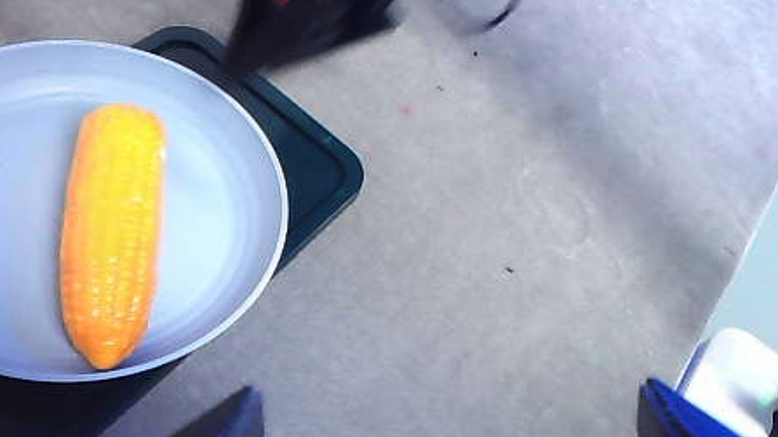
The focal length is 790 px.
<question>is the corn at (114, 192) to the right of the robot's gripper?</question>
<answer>no</answer>
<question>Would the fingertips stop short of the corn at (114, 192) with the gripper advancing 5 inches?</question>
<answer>yes</answer>
